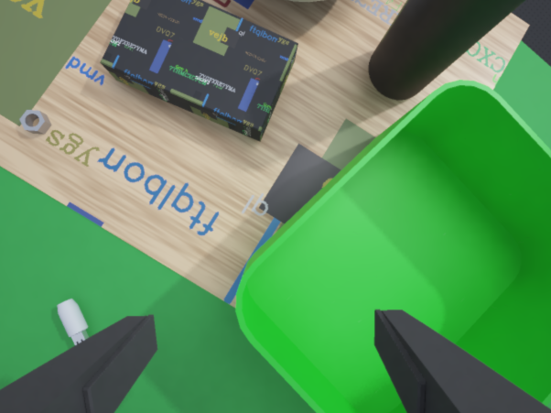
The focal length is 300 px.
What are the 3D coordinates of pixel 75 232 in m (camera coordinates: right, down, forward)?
(-0.159, 0.021, 0.241)

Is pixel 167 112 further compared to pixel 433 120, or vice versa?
pixel 167 112

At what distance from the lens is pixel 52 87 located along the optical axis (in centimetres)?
24.9

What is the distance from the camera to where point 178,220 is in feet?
0.806

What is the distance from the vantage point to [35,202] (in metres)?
0.241

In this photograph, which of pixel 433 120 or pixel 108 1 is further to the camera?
pixel 108 1

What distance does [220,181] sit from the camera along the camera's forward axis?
0.250 metres

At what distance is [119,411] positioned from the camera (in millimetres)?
231

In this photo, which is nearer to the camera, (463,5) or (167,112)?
(463,5)

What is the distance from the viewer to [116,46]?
0.227 m

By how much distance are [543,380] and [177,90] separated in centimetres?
30.5

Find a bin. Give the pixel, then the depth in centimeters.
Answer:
(438, 256), 25.3 centimeters

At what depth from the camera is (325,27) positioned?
0.878ft

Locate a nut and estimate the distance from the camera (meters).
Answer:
(30, 119), 0.242 meters

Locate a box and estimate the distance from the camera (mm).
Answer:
[199, 58], 230 mm

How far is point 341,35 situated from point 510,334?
27.4 cm

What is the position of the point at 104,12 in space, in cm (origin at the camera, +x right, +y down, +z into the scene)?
(-14.2, -16.1, 25.7)

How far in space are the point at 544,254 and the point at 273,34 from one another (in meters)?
0.275

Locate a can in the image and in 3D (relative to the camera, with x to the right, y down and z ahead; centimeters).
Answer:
(448,22), at (9.7, -10.4, 17.2)

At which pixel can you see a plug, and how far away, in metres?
(73,320), 0.224 metres

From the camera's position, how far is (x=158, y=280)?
24.2cm

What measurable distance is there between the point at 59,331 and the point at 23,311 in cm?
3.1
